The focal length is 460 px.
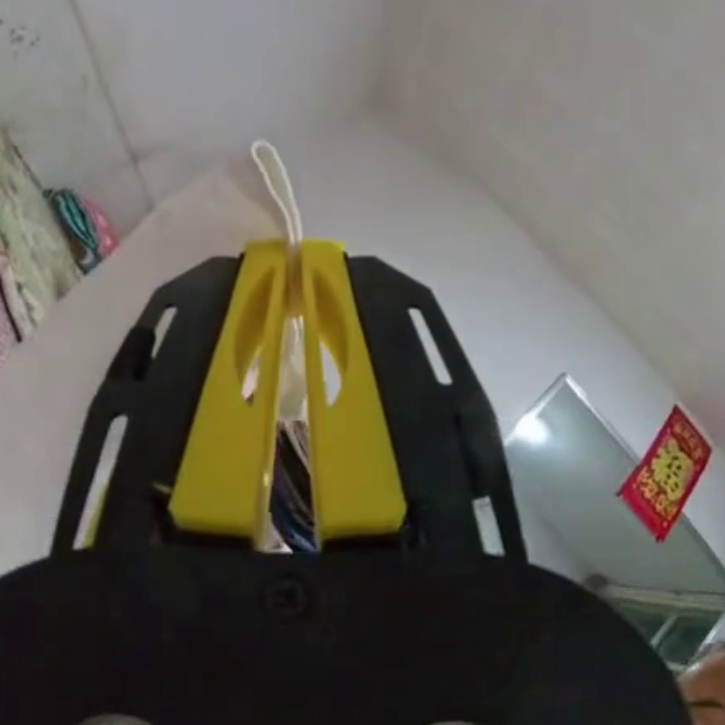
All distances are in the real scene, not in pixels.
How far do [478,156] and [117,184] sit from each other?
91.86 inches

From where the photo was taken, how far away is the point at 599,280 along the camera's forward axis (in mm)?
2845

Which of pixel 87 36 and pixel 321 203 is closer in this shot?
pixel 87 36

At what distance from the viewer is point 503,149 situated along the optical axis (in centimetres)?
265.8

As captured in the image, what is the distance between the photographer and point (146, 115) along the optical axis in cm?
198.1

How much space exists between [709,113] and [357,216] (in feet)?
7.018

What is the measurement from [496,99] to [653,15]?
3.687 ft

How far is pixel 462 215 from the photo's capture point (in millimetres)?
3040

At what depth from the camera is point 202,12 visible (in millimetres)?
1647

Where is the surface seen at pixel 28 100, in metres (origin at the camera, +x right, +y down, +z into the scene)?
(-1.501, -1.090, 1.480)

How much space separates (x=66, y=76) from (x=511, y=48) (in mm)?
2291

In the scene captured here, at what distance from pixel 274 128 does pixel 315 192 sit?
1.677 feet

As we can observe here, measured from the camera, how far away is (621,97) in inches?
71.03

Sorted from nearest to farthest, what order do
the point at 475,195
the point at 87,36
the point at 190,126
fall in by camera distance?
the point at 87,36 → the point at 190,126 → the point at 475,195

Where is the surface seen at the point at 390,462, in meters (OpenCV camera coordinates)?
(0.005, 0.016, 0.077)

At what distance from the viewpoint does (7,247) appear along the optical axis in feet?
3.345

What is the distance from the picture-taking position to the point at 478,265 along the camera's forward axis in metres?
2.981

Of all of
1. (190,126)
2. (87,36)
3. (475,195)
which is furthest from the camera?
(475,195)

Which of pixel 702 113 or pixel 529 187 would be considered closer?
pixel 702 113

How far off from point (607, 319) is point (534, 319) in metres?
0.598

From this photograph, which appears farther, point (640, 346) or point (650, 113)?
point (640, 346)

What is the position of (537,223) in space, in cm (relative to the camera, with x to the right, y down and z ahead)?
(120.1, -88.3, 291.9)

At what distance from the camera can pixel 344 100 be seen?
2892mm
